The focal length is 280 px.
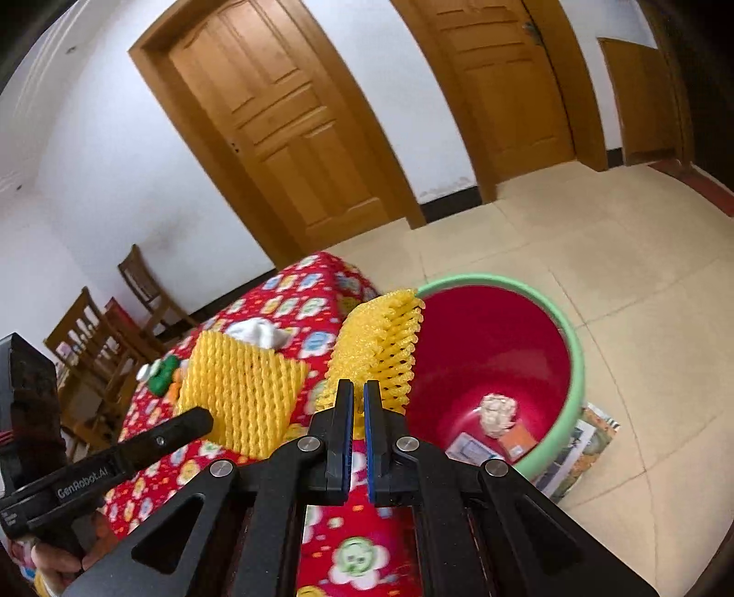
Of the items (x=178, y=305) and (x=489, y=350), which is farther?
(x=178, y=305)

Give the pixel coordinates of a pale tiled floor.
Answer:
(619, 256)

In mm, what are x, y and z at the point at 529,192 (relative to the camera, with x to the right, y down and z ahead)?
(962, -694, 1301)

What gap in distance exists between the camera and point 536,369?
1.017 ft

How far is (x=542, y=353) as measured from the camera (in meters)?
0.274

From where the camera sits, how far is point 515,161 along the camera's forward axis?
140.5cm

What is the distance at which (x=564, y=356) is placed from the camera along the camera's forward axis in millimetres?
211

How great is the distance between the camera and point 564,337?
20.5 cm

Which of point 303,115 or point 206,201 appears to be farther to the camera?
point 206,201

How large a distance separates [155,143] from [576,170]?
8.657 ft

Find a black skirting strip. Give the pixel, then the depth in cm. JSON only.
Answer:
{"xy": [452, 202], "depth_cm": 143.3}

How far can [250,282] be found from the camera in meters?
1.904

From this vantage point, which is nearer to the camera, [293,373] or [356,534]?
[356,534]

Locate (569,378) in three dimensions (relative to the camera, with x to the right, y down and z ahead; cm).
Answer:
(17.4, 5.3, 18.5)

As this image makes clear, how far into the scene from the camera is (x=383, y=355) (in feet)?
0.431

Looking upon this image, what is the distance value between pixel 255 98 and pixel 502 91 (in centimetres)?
145.0

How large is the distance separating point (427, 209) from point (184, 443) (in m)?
1.572

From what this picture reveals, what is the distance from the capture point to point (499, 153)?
1.387 meters

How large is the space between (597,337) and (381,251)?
3.859 ft
